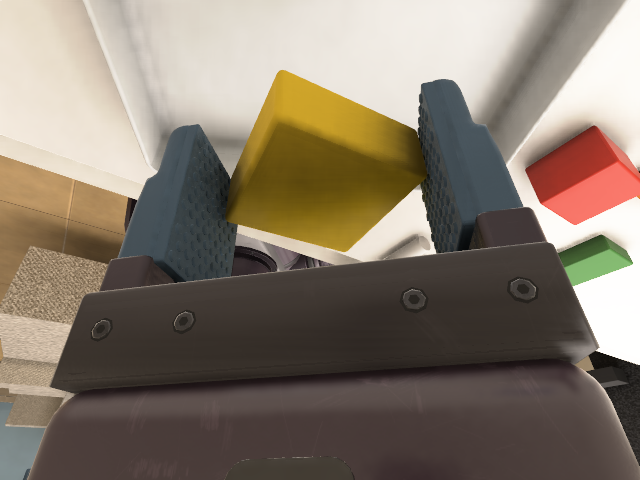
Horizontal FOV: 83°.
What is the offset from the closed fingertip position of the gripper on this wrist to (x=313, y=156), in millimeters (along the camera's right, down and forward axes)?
(-1, 9, -26)

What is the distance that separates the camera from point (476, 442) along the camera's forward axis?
49mm

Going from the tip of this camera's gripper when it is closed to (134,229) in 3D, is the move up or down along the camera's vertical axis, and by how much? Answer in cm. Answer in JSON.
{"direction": "down", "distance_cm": 2.9}

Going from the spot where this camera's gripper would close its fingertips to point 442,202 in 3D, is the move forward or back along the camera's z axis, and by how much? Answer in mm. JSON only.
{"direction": "back", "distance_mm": 32}

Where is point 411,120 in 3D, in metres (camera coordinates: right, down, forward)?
(0.059, -0.077, 0.232)

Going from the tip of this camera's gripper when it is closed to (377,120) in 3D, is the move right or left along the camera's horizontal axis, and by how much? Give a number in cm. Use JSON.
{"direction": "right", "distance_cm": 1.9}

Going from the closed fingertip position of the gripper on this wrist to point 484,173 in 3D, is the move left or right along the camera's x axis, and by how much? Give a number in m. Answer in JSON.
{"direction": "right", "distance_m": 0.039}

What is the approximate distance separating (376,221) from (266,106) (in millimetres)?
53

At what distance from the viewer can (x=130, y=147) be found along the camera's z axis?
25.1 centimetres

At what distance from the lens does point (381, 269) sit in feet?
0.221

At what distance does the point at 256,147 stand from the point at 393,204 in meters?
0.048

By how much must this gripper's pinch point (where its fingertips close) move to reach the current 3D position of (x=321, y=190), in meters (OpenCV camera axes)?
(0.002, 0.017, -0.014)

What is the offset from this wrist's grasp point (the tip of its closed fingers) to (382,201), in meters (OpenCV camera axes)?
(0.022, 0.020, -0.009)

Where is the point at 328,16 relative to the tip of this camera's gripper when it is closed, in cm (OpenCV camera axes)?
(0.5, -7.9, 5.2)

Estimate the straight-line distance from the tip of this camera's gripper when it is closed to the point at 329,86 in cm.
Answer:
10.2

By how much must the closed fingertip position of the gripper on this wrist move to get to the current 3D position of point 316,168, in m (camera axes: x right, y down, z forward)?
(0.000, 0.011, -0.022)

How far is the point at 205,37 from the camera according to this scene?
0.613ft

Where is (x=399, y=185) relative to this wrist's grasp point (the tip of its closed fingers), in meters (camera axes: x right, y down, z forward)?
(0.026, 0.015, -0.016)

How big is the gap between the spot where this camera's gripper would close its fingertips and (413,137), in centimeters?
3.3

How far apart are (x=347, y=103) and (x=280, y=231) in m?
0.050
